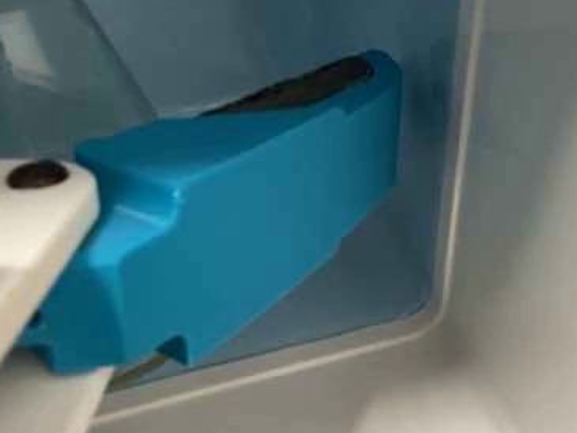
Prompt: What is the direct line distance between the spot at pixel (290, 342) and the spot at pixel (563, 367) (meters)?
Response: 0.081 meters.

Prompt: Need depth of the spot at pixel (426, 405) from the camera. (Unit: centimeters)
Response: 18.3 centimeters.

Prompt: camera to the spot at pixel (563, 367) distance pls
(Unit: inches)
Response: 5.5 inches.

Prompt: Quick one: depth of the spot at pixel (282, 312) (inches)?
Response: 8.1 inches.

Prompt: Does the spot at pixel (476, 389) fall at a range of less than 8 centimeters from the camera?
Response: No.

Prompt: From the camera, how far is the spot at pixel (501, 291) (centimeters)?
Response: 15.5 centimeters.

